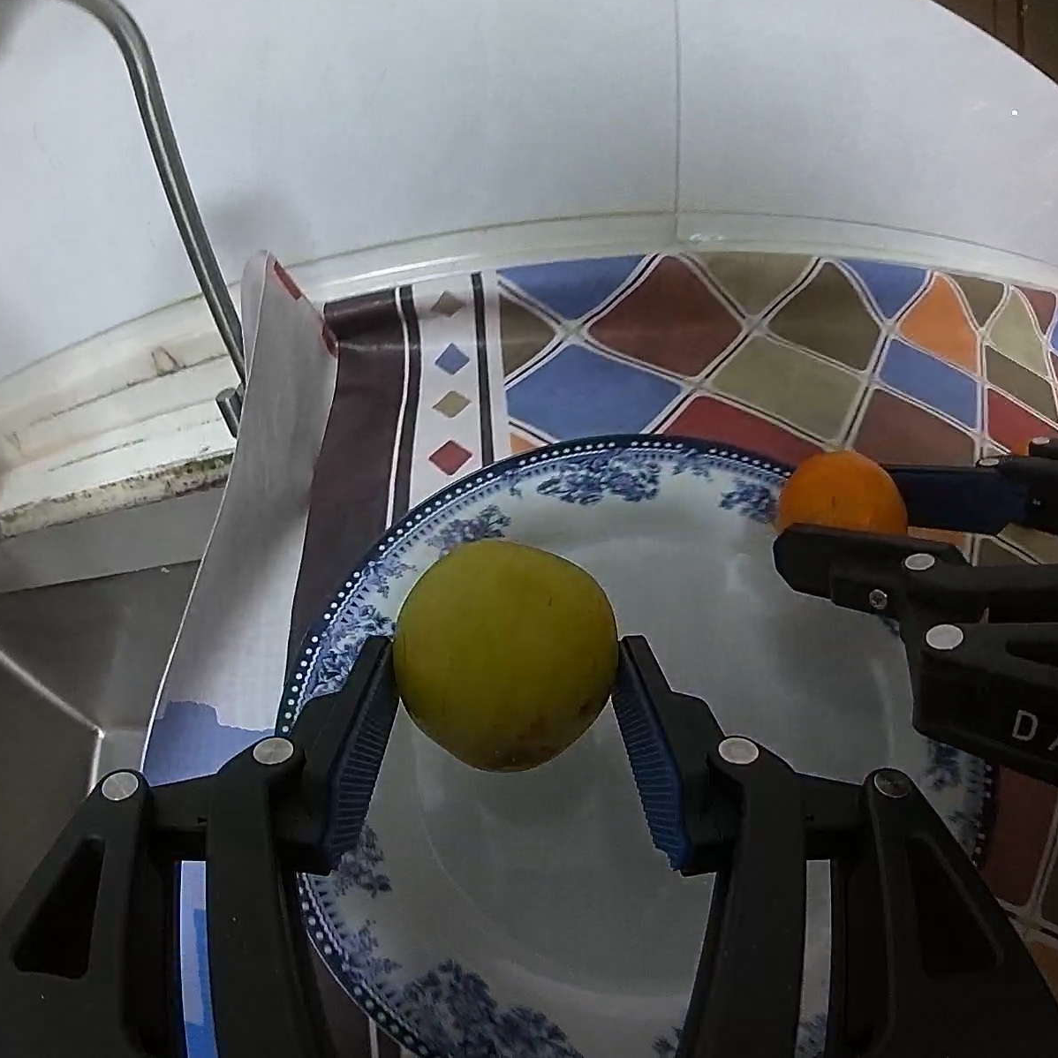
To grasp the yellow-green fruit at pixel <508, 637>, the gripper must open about 0.045 meters.
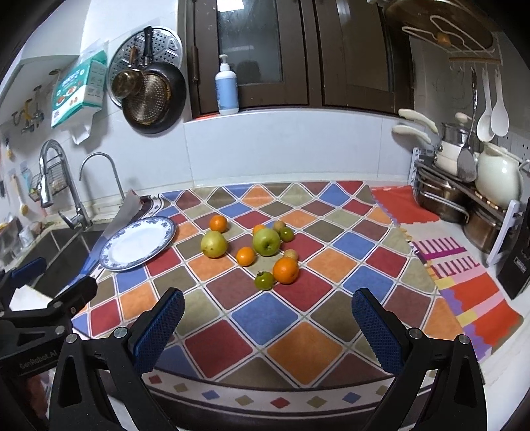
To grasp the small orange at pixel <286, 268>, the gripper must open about 0.039 meters.
